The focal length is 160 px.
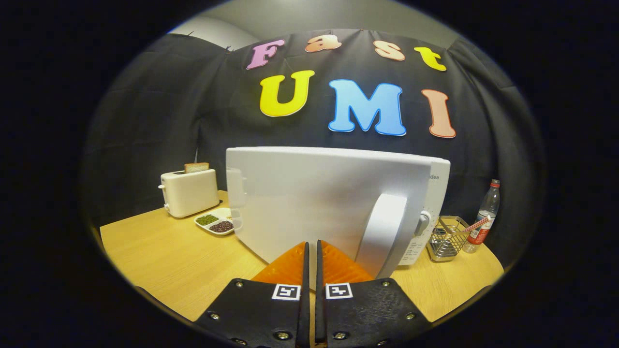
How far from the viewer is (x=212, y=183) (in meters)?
0.492

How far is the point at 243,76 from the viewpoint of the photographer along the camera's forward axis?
0.691 meters

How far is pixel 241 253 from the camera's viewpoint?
0.268 meters

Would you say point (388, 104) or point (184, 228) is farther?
point (388, 104)

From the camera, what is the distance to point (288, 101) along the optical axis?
2.150 feet

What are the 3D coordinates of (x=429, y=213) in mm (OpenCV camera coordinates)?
(169, 56, 183)

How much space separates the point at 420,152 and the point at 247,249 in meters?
0.707

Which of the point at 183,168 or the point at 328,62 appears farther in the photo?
the point at 183,168

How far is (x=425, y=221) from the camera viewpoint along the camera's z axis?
7.18 inches

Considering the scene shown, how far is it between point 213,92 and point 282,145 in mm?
725

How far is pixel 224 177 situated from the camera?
77.0cm

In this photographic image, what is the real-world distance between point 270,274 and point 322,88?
76.6 cm

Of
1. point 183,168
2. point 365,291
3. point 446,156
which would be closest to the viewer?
point 365,291

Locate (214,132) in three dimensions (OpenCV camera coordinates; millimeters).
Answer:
(-581, -320, 757)

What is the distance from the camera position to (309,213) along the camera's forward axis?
0.509 ft

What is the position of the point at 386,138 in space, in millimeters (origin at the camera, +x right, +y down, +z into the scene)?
(292, -193, 580)

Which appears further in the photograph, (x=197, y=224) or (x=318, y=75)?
(x=318, y=75)

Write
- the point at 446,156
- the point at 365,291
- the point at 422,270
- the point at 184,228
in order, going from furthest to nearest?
1. the point at 446,156
2. the point at 184,228
3. the point at 422,270
4. the point at 365,291

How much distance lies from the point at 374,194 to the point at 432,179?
0.402 feet

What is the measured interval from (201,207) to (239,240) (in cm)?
26.0

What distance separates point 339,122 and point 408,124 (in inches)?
11.94

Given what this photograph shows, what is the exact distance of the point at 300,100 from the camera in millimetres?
641

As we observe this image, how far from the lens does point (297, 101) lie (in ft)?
2.115
